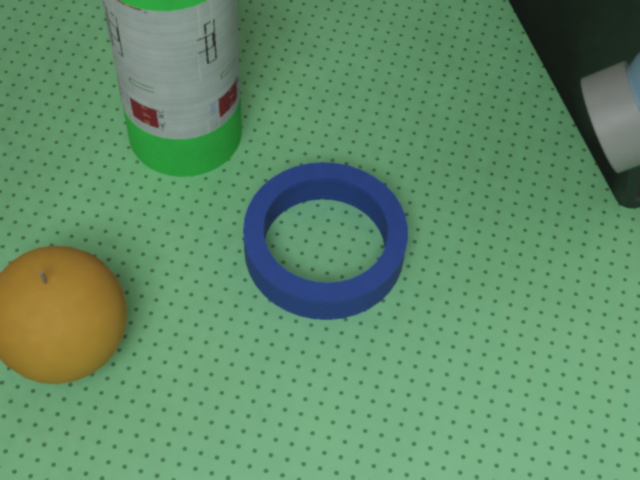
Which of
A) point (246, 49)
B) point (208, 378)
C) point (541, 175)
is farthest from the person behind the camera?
point (246, 49)

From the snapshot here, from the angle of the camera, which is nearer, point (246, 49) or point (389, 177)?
point (389, 177)

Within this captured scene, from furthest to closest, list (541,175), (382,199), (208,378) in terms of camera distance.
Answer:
(541,175) > (382,199) > (208,378)

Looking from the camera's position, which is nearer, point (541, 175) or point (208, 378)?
point (208, 378)

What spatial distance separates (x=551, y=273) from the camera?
2.167 feet

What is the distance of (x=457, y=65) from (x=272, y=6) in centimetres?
14.3

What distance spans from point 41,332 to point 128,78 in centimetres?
16.3

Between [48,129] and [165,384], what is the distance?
20.6cm

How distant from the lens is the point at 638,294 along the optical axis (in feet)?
2.147

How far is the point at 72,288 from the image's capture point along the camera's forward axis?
1.848ft

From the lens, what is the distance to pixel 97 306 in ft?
1.862

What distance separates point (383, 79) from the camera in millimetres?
741

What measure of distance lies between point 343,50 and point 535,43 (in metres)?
0.137

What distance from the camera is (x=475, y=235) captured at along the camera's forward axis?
674 mm

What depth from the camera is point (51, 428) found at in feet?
1.949

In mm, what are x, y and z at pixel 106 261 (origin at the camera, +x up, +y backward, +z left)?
(-13, -654, 132)

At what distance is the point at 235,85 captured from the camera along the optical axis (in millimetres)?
653

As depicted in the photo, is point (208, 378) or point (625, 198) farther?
point (625, 198)

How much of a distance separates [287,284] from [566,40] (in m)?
0.240

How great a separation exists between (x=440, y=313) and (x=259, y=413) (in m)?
0.127

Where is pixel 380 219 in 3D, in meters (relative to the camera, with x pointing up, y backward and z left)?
(0.013, -0.663, -0.038)

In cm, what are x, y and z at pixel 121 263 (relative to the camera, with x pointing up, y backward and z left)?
(-1.5, -65.3, 12.3)

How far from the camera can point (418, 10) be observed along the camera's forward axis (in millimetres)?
778
